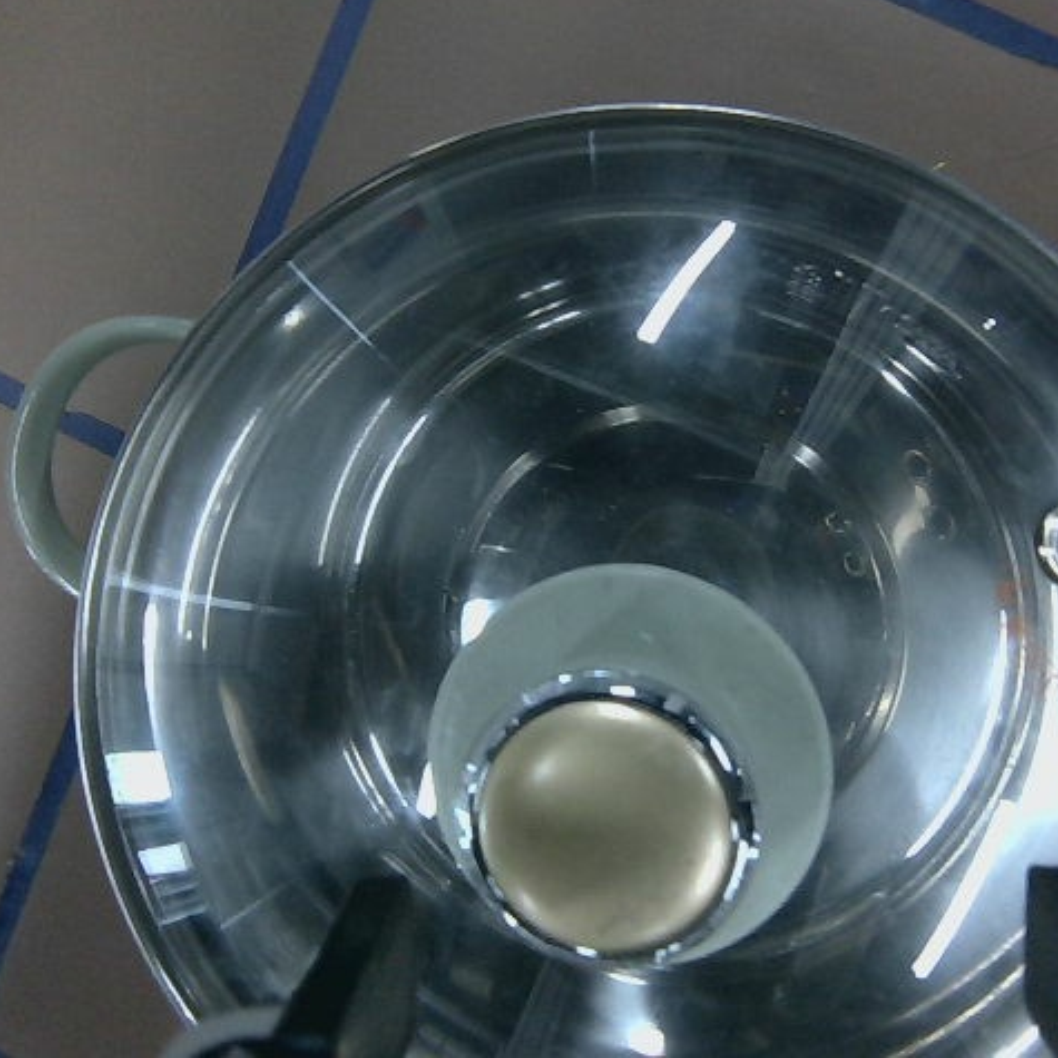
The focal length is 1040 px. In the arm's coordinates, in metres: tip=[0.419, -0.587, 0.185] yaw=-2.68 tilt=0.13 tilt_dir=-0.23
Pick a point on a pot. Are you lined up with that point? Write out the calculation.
Pot: at (658, 540)
Going straight down, the gripper lands at: (711, 896)
Offset right in the image ~ -0.019 m
Offset up in the image ~ 0.049 m
Image right, in the arm's axes = (cos(yaw), sin(yaw)) = (cos(-2.68), sin(-2.68)) = (-0.895, -0.445)
Image up, in the arm's axes = (-sin(yaw), cos(yaw)) = (0.445, -0.895)
Move = offset right * image right + offset up * image up = -0.019 * (-0.895, -0.445) + 0.049 * (0.445, -0.895) = (0.039, -0.035) m
Target = tip + move = (0.419, -0.587) + (0.039, -0.035) = (0.458, -0.622) m
Length of the move = sqrt(0.039**2 + (-0.035)**2) = 0.052 m
Lined up (within 0.02 m)? 0.052 >= 0.02, so no
